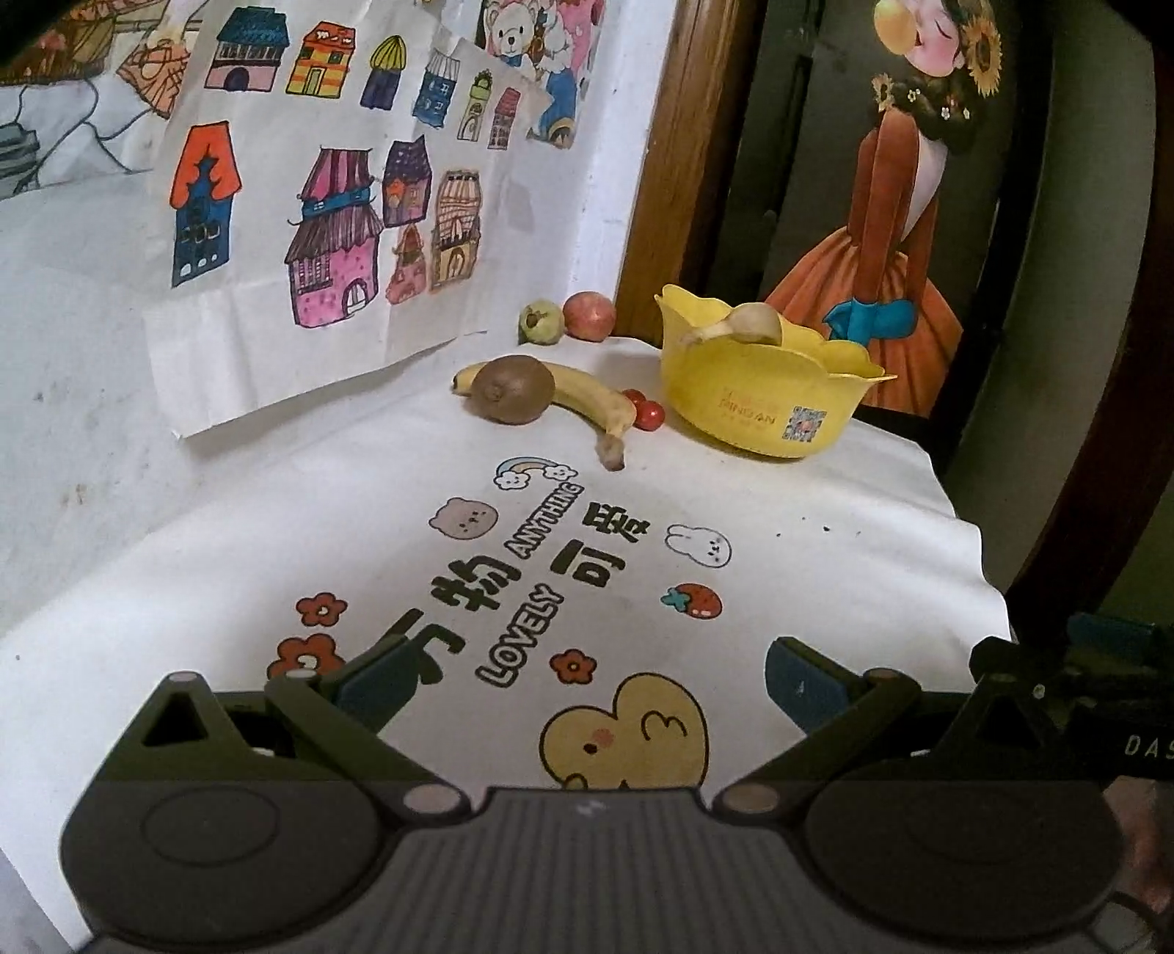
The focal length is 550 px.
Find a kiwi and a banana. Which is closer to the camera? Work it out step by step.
Kiwi: pixel (511, 389), depth ≈ 37.7 cm
Banana: pixel (580, 392), depth ≈ 42.8 cm
Compare the depths: 37.7 < 42.8
Answer: kiwi
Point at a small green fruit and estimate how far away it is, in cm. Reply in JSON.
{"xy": [540, 323], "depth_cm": 58.0}
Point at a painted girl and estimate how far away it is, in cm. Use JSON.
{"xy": [862, 286], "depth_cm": 90.7}
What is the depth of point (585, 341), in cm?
64.8
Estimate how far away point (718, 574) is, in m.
0.290
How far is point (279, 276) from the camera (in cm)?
24.7
